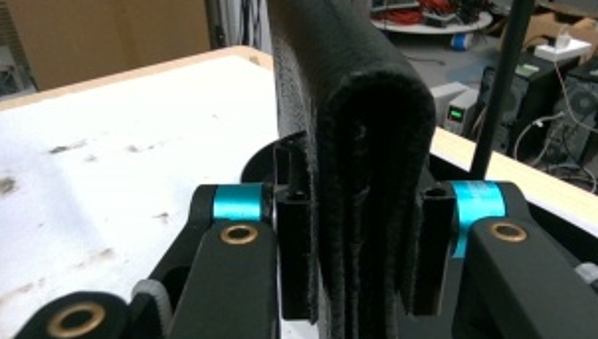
wallet visible? Answer yes or no.
Yes
